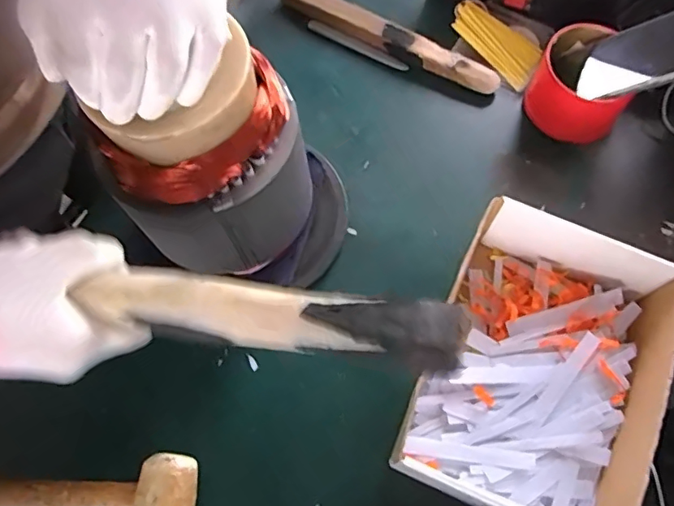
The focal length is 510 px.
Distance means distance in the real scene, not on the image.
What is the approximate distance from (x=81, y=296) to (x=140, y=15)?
5.96 inches

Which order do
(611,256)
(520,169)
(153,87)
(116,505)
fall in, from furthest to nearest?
(520,169), (611,256), (116,505), (153,87)

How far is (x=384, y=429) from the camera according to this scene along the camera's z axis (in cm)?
43.6

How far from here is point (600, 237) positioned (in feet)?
1.426

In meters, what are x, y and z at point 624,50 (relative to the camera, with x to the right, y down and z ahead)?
(0.298, -0.207, 0.538)

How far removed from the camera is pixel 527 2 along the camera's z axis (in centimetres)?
62.2

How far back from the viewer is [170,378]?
461mm

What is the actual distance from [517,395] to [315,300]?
246 mm

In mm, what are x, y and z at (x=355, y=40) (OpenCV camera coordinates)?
(23, -251, 636)

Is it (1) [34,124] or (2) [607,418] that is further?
(1) [34,124]

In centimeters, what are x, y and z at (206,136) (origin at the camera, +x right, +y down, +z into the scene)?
(-8.4, -7.4, 34.4)

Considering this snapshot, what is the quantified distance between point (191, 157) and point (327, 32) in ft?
1.157

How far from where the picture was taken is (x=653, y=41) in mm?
515

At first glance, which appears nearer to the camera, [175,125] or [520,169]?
[175,125]

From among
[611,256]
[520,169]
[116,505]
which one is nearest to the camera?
[116,505]

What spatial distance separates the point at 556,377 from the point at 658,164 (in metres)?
0.306

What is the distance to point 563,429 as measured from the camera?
411 millimetres

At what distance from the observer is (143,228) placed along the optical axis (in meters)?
0.432

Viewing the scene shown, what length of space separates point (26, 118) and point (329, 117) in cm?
29.2

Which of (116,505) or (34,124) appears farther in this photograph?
(34,124)

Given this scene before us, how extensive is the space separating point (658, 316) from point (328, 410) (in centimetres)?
29.7

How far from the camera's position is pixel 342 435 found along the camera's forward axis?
0.443m

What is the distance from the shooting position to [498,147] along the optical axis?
0.584 m
